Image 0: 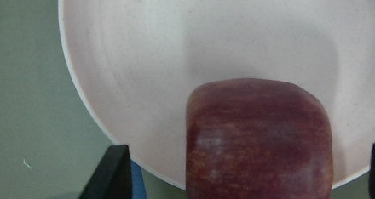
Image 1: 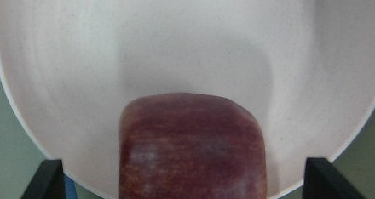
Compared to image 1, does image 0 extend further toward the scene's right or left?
left
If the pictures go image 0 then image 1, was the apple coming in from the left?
no
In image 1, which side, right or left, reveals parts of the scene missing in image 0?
right
